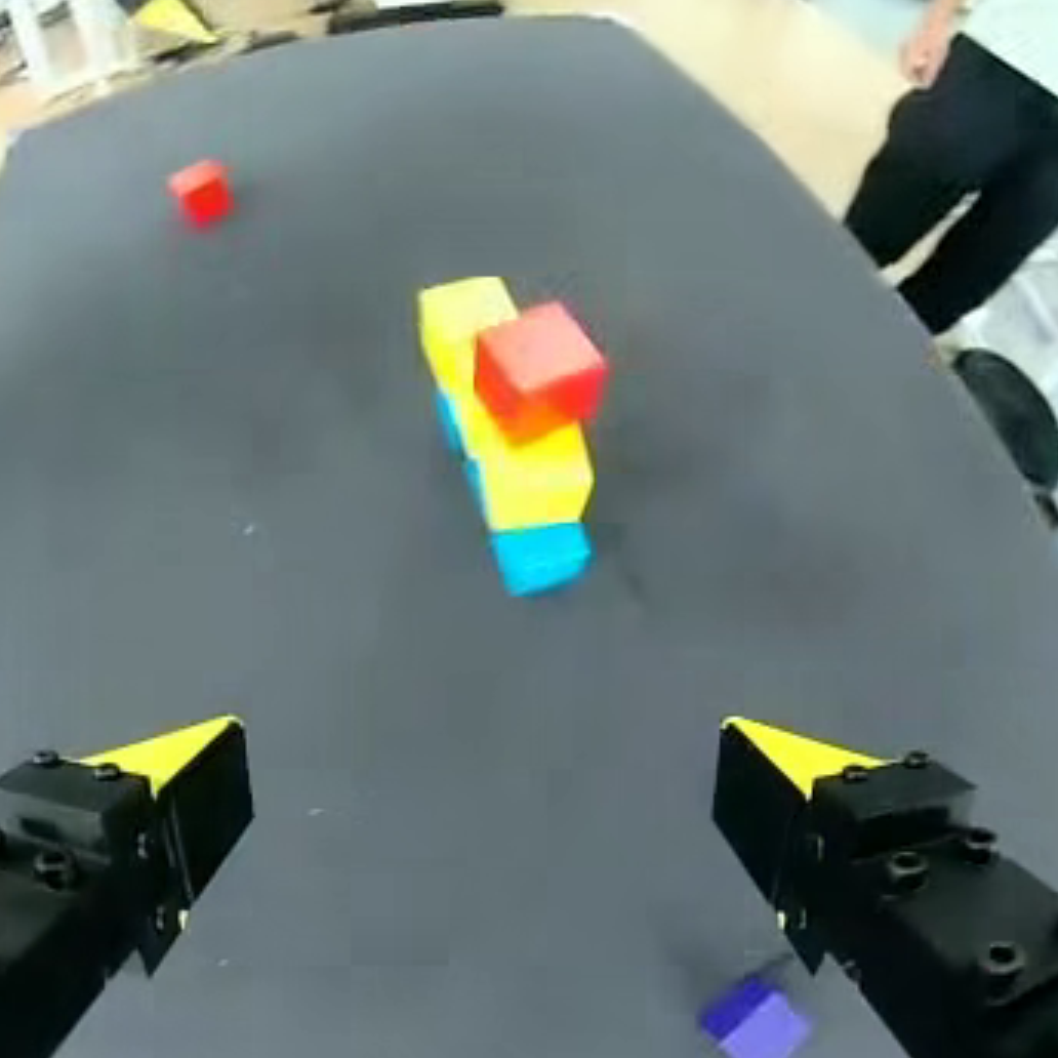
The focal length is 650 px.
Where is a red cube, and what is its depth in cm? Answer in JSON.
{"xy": [536, 367], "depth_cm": 18.7}
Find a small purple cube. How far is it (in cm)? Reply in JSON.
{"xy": [755, 1028], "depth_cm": 17.2}
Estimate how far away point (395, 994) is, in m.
0.197
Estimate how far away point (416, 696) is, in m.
0.256
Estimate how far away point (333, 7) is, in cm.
181.2
